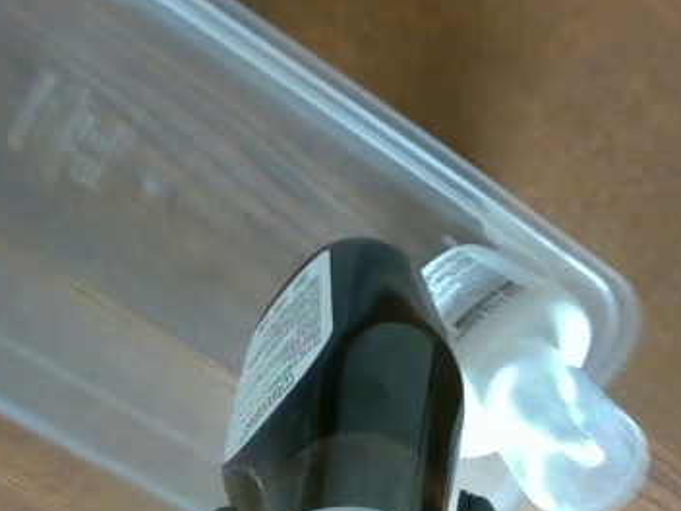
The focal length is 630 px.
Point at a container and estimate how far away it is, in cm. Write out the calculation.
Position in the image: (35, 159)
Edge pixels: (24, 425), (245, 12)
Apparent size = √((245 − 24)² + (425 − 12)²) = 468 px
True size ≈ 21.0 cm
Distance from the camera = focal length × true size ÷ apparent size = 630 × 21.0 ÷ 468 = 28.3 cm
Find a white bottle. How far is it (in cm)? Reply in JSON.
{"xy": [542, 419], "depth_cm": 15.5}
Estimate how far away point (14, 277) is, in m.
0.278
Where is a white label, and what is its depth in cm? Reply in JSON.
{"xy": [298, 322], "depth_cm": 12.5}
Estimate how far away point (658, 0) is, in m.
0.259
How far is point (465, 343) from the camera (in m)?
0.194
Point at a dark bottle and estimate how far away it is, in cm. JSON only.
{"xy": [349, 399], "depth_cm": 10.1}
